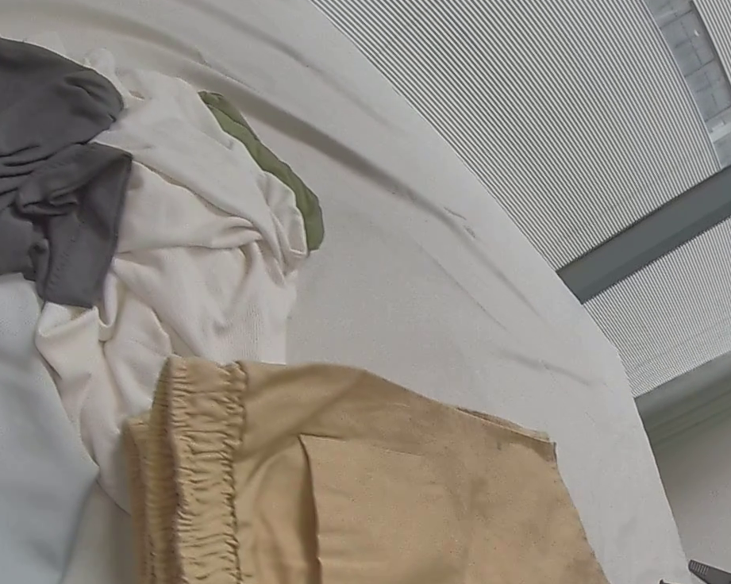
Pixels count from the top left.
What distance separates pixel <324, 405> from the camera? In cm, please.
21.7 cm
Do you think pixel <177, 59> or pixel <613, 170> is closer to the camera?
pixel <177, 59>
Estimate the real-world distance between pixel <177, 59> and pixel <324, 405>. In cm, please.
37.1 cm
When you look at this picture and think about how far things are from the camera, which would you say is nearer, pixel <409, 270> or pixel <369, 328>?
pixel <369, 328>
